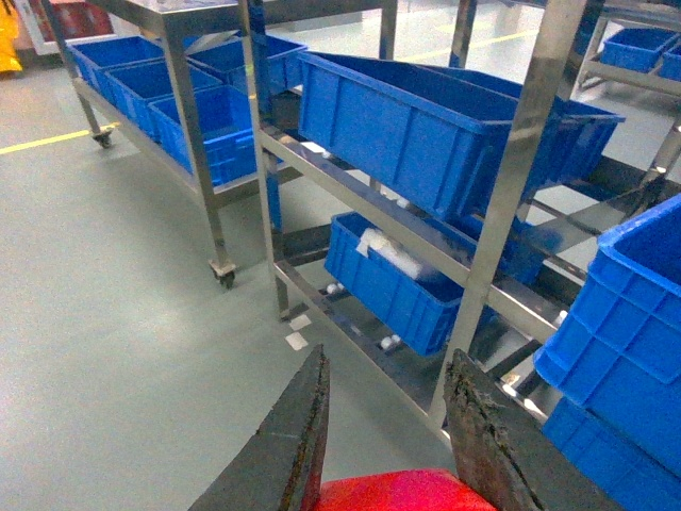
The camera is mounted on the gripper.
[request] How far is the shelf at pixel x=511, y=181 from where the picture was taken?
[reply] Approximately 20.6 inches.
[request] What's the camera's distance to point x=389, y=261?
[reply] 40.5 inches, roughly.
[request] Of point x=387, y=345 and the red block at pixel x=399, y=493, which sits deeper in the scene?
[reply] I think point x=387, y=345.
